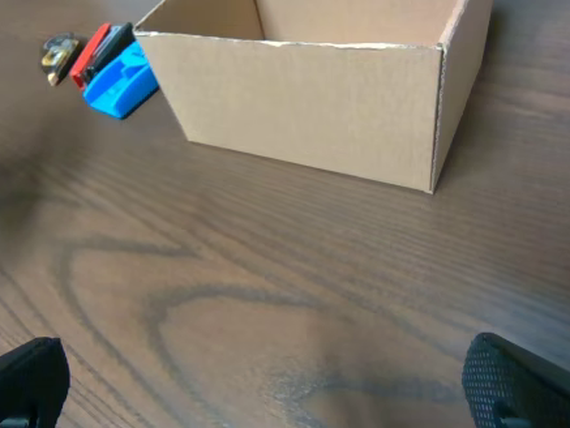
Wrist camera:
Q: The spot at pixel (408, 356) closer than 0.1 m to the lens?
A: no
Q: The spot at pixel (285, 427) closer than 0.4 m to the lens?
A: yes
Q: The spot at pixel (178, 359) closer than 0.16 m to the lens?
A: no
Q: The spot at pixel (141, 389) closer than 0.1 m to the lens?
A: no
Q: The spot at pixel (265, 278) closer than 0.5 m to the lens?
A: yes
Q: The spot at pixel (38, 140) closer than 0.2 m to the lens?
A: no
